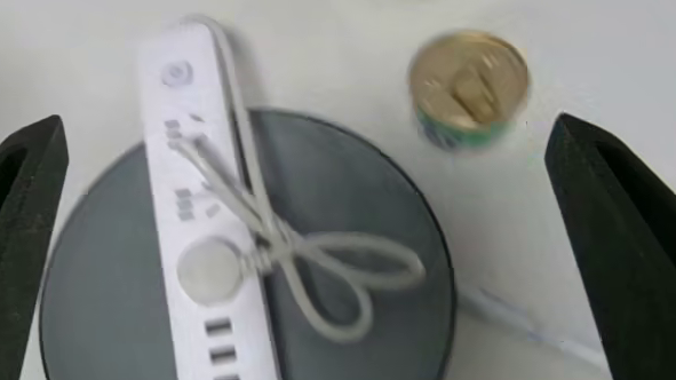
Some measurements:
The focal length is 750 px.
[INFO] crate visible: N
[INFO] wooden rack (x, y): Not in frame
[INFO] extra depth of the point at <642, 8> over the point at <456, 353>: 0.12 m
